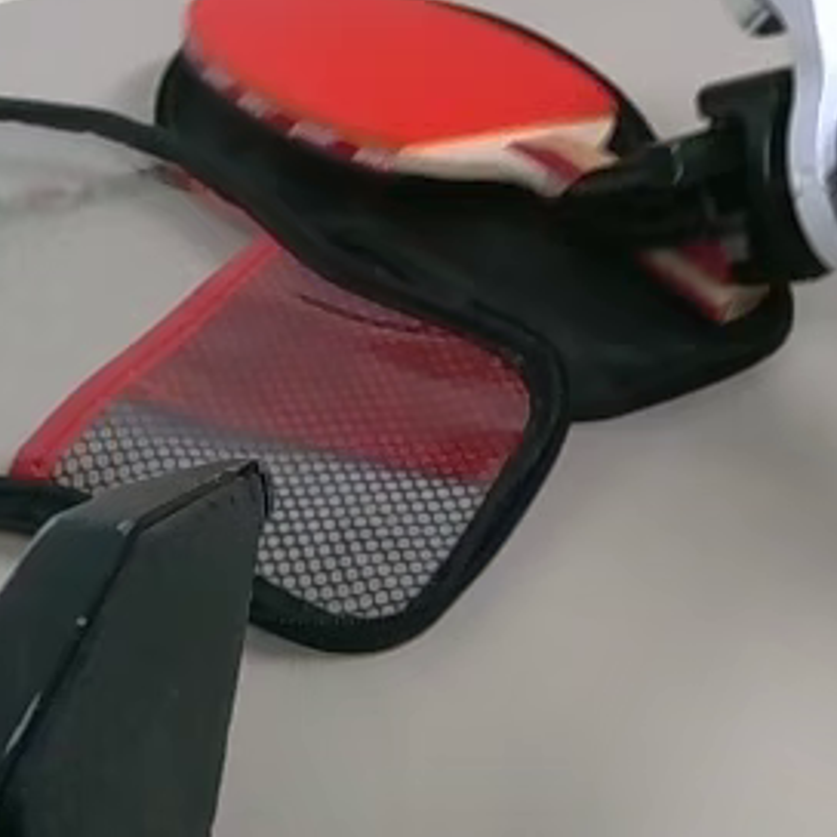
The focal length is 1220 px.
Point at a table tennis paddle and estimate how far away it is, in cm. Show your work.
Pixel: (481, 72)
Edge pixels: (186, 41), (617, 127)
Size in the image = sqrt((617 - 186)^2 + (127 - 41)^2) = 439 px
Actual size: about 16.0 cm
Distance = focal length * actual size / size in the image = 1220 * 16.0 / 439 = 44.5 cm
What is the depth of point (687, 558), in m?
0.313
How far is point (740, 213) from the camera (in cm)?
35.3
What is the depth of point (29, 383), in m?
0.337
